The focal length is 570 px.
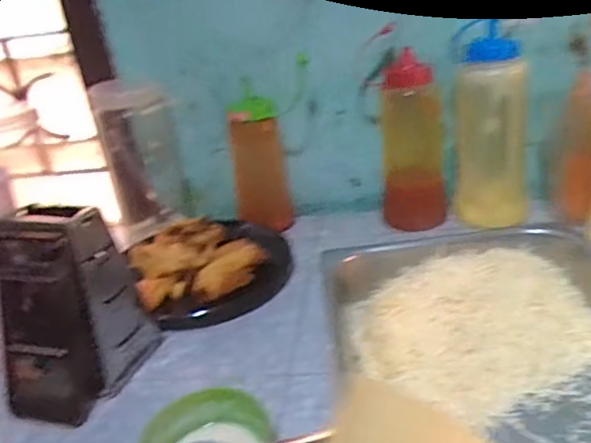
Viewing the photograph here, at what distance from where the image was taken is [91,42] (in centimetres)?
74.1

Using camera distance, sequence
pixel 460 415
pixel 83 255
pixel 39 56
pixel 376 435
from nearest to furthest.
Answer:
pixel 376 435, pixel 460 415, pixel 83 255, pixel 39 56

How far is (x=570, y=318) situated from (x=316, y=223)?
357 millimetres

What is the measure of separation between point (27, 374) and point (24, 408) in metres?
0.032

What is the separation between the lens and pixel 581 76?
64.4 cm

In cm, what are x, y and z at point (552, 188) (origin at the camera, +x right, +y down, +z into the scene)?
(33.6, -4.3, 73.9)

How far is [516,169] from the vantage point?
689mm

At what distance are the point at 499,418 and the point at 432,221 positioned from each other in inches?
13.54

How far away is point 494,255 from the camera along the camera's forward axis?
1.836 feet

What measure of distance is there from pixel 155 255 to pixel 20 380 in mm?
211

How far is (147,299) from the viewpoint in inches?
23.28

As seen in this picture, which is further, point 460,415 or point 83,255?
point 83,255

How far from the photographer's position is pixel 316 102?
0.743 meters

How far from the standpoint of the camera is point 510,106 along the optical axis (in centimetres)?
65.6

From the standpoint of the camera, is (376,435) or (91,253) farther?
(91,253)

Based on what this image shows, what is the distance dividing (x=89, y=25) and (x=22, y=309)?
39.7 centimetres

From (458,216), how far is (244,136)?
0.293m

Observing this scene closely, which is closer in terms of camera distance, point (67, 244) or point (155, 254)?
point (67, 244)

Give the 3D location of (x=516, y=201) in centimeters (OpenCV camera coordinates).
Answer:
(27.3, -2.5, 70.1)

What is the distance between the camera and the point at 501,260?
21.81 inches

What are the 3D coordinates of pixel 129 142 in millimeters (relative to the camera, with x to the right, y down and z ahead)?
(-217, -104, 758)

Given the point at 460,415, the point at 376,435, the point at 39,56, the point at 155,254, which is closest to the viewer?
the point at 376,435

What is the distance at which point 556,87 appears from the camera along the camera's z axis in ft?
2.372
